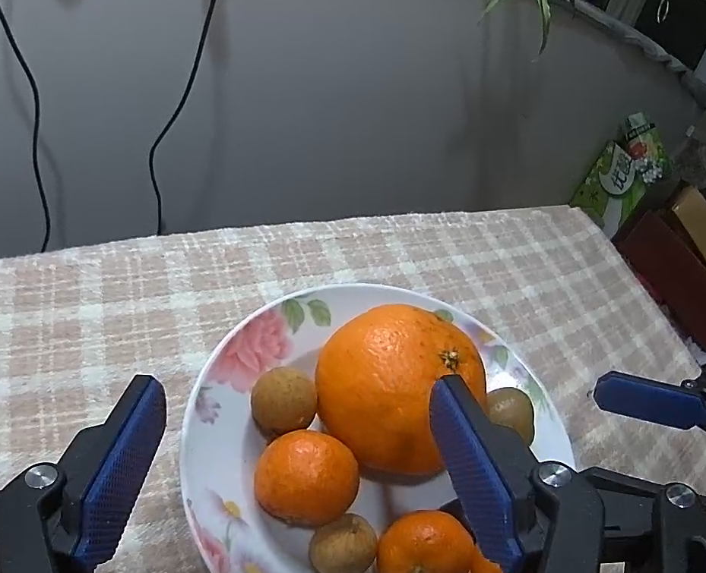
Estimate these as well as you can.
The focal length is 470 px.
The spot at (x=149, y=443) and the spot at (x=572, y=109): how much farther off is the second one?
approx. 527 millimeters

What is the distance between the spot at (x=407, y=461) and the spot at (x=572, y=109), measured point to point?
approx. 649 millimeters

Compute the depth of the spot at (x=658, y=432) in camera coordinates.
approx. 276 millimeters

What is the direct line distance between the spot at (x=388, y=482) and the spot at (x=658, y=432)?
approx. 222 millimeters

Camera-wise, the spot at (x=595, y=472) or the spot at (x=498, y=549), which is closer?
the spot at (x=498, y=549)

